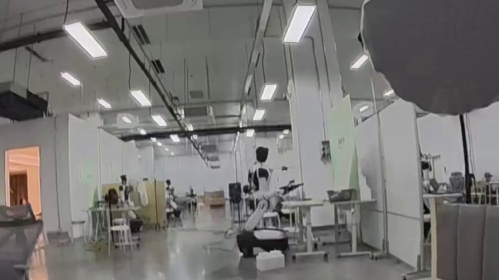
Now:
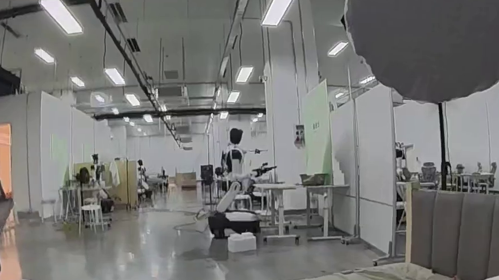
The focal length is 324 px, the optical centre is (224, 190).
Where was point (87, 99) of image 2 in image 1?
[114, 120]
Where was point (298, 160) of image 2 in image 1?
[325, 176]
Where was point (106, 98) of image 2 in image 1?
[132, 119]
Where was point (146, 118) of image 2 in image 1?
[173, 138]
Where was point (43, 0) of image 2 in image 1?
[67, 25]
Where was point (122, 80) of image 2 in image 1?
[148, 101]
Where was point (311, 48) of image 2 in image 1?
[333, 63]
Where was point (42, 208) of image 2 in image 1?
[71, 229]
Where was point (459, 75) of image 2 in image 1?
[478, 86]
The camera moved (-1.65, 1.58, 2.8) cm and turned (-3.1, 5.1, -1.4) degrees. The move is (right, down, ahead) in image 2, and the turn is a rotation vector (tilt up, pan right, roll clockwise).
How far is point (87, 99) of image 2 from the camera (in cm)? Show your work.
Match in image 1: (114, 120)
Lens distortion: too large to triangulate
Depth by eye: about 744.4 cm
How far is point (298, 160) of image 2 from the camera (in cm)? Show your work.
Match in image 1: (325, 176)
Lens distortion: small
Corrected for the turn = (325, 176) rotated by (3.1, -5.1, 1.4) degrees = (295, 161)
Shift in x = 295 - 298 = -3 px, too small to triangulate
Depth by eye: about 604.3 cm
